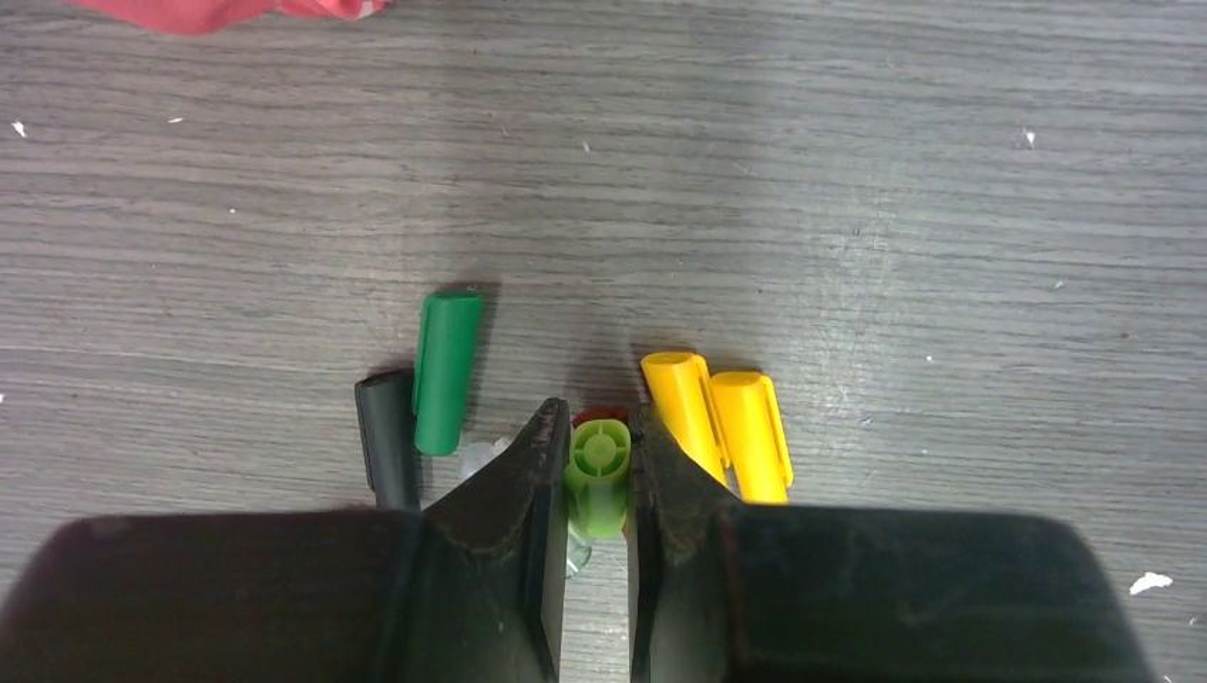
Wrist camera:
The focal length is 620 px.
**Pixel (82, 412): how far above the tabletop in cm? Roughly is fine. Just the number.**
0

